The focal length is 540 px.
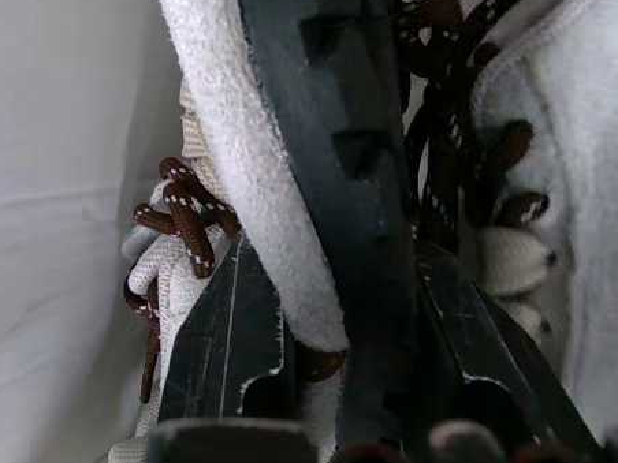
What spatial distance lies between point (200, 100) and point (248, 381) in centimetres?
3.3

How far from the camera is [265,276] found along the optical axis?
74mm

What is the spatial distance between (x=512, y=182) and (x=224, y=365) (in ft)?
0.195

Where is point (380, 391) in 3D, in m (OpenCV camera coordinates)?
(0.009, 0.021, 0.071)

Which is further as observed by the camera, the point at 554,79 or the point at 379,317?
the point at 554,79

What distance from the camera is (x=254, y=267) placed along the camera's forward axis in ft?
0.251

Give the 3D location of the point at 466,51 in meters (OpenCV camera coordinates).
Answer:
(0.028, -0.032, 0.095)

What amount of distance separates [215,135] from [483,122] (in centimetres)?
5.3

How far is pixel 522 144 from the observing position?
9.1cm

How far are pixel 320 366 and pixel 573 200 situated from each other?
0.168ft

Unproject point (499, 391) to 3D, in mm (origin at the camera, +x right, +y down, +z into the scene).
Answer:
(22, 18, 63)

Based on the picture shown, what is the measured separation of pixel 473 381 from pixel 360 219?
23 millimetres

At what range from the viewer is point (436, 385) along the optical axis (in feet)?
0.220

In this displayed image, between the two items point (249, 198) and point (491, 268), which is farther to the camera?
point (491, 268)

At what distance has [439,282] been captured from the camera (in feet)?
0.252

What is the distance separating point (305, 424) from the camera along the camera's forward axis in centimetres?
7.2

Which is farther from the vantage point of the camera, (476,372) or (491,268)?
(491,268)

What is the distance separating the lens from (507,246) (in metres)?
0.092

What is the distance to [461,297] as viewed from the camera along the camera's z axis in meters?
0.075

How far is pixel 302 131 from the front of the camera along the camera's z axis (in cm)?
6.0

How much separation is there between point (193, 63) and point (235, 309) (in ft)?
0.101
